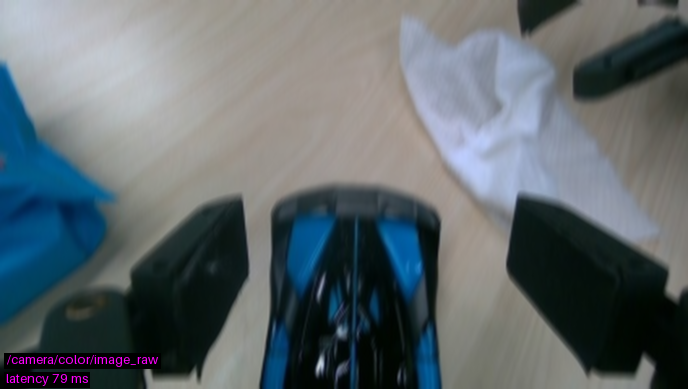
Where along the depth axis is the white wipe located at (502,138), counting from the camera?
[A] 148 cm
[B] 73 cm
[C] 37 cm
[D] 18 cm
[D] 18 cm
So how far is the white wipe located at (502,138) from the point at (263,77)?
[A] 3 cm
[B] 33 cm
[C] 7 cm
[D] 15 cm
[D] 15 cm
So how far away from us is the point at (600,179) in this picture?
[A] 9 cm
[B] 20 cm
[B] 20 cm
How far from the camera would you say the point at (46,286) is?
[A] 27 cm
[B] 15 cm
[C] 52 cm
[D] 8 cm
[B] 15 cm
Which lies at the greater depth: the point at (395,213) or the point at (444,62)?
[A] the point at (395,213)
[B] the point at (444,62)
[B] the point at (444,62)
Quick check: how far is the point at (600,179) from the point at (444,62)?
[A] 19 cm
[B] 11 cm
[B] 11 cm
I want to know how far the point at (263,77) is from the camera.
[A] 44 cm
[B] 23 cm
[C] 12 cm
[B] 23 cm
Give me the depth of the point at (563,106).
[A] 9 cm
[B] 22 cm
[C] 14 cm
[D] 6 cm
[B] 22 cm
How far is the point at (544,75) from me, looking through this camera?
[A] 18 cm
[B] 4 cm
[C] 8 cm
[A] 18 cm
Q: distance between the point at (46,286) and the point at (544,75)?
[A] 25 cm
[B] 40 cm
[A] 25 cm
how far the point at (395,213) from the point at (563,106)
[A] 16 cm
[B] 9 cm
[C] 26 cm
[A] 16 cm
